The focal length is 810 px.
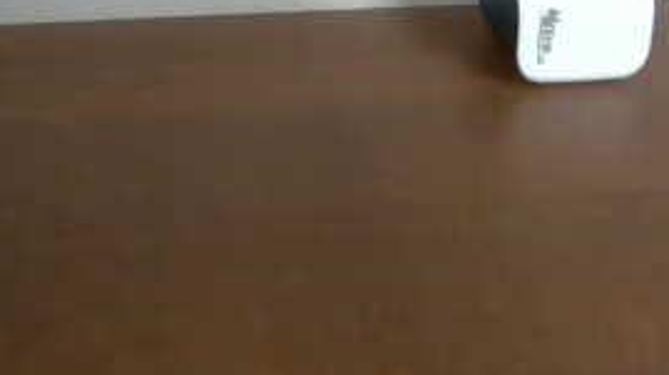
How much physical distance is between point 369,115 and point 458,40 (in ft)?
0.424

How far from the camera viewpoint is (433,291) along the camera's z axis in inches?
14.55

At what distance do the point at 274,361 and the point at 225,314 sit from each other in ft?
0.116

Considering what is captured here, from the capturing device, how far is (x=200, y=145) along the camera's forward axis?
465mm

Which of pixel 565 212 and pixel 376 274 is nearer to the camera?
pixel 376 274

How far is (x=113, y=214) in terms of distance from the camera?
408 millimetres

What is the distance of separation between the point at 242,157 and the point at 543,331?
0.190 meters

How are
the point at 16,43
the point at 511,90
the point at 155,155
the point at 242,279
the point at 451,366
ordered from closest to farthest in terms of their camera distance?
the point at 451,366, the point at 242,279, the point at 155,155, the point at 511,90, the point at 16,43

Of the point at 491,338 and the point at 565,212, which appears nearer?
the point at 491,338

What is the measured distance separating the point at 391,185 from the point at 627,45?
198 millimetres

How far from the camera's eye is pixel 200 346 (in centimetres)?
33.9

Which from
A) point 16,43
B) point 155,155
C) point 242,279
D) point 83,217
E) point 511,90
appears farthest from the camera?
point 16,43

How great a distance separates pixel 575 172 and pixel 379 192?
110mm

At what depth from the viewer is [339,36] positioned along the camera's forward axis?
0.587 m

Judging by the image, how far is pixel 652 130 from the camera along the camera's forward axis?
0.487m

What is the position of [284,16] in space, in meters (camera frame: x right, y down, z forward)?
(-0.039, -0.133, 0.616)

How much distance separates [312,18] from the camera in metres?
0.612

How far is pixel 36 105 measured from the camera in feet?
1.632

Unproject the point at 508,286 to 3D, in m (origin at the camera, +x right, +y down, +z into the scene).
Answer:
(0.078, 0.044, 0.372)

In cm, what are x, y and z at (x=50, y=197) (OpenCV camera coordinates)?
(-14.9, 0.5, 41.9)

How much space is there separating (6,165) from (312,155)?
172 millimetres

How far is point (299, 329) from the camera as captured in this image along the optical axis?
34.9 centimetres

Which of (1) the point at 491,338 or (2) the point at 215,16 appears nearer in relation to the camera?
(1) the point at 491,338
